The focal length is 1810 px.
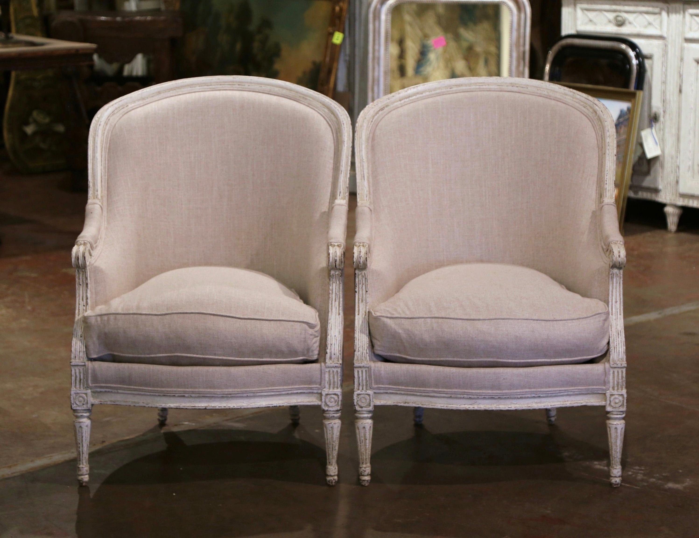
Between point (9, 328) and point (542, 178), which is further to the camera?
point (9, 328)

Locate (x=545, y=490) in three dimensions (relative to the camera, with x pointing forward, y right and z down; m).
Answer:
(4.53, 0.49, 0.55)

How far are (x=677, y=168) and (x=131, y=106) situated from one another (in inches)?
188

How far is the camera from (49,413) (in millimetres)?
5467

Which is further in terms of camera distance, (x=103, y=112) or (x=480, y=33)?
(x=480, y=33)

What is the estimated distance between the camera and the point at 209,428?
5.27 metres

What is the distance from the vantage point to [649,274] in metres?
8.01

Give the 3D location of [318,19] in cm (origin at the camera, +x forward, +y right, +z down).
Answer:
(1112, -19, -153)

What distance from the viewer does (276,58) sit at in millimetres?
11699

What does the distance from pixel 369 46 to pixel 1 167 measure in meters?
4.31

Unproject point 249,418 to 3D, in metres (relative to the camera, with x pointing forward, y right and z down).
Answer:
(5.39, -0.30, 0.44)

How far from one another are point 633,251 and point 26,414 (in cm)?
411

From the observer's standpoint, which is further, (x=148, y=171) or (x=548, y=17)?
(x=548, y=17)

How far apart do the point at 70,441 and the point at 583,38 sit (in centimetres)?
498

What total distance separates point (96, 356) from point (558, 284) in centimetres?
125

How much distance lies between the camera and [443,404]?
445cm

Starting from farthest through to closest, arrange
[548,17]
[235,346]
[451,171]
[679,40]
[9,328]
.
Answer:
[548,17]
[679,40]
[9,328]
[451,171]
[235,346]

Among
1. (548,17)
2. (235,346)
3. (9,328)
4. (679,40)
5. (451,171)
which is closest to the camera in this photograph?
(235,346)

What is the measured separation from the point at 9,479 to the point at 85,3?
9046 millimetres

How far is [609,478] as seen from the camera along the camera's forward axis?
464 cm

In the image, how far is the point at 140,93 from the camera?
5063mm

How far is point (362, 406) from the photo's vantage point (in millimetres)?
4495

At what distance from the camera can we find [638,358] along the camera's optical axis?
622cm
